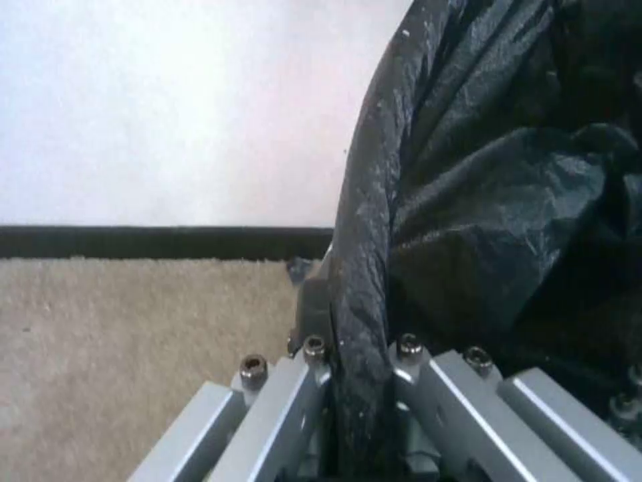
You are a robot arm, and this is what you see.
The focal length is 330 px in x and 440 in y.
As seen in the photo, which lies farther from the camera: pixel (199, 177) or pixel (87, 91)?
pixel (199, 177)
Camera-to-pixel (295, 113) range?
433 millimetres
Pixel (280, 209) — depth?
525 millimetres
How much distance separates the camera from pixel (69, 430)?
409 millimetres
